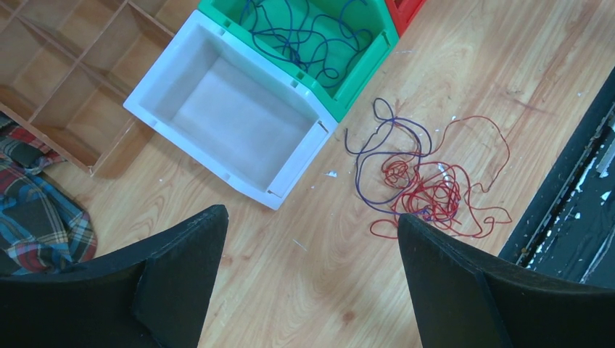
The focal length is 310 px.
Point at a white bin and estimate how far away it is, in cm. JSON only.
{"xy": [220, 101], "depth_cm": 38.0}
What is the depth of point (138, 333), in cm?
7.7
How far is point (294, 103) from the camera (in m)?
0.345
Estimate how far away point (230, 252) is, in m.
0.376
